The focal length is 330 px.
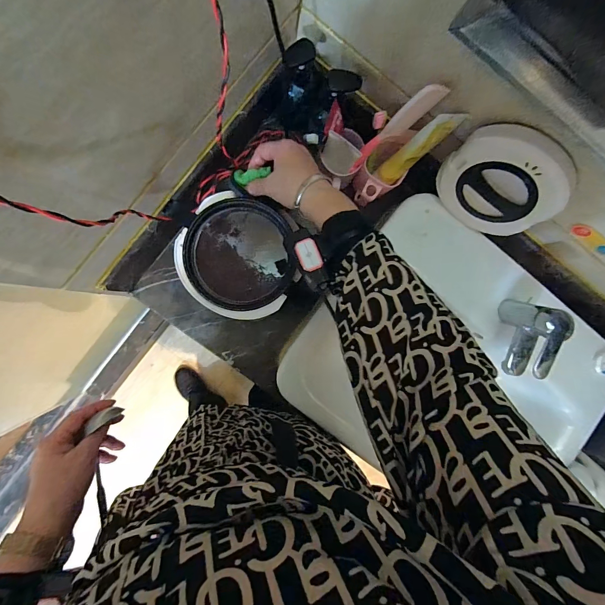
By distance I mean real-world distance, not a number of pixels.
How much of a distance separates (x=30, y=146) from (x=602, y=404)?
0.888 meters

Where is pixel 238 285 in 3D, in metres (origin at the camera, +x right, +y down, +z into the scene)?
(-0.090, -0.024, 0.471)

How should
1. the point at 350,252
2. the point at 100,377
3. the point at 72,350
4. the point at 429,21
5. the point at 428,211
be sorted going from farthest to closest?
the point at 72,350
the point at 100,377
the point at 428,211
the point at 429,21
the point at 350,252

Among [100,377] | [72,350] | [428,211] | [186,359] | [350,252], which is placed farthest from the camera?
[72,350]

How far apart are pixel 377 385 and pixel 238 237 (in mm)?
290

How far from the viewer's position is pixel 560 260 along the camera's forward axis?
0.589 meters

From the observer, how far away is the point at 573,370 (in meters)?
0.615

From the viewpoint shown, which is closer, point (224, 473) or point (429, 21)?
point (224, 473)

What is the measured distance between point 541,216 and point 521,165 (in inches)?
3.62

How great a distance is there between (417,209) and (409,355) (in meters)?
0.360

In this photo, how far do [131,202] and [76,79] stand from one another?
192 mm

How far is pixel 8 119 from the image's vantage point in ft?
0.774

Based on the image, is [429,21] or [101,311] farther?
[101,311]

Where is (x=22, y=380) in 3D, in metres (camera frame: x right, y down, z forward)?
(-1.149, 0.322, 1.365)

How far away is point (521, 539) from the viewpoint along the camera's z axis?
0.164 m

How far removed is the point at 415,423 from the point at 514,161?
388 mm

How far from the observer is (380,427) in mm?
271

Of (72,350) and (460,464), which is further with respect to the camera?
(72,350)

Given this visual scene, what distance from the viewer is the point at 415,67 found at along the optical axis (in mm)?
466

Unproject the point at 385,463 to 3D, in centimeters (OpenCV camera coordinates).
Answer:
(6.5, 12.6, 26.1)

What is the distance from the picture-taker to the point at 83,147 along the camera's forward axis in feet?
1.038

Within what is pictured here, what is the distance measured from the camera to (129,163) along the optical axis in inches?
15.47

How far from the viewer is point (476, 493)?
0.194m
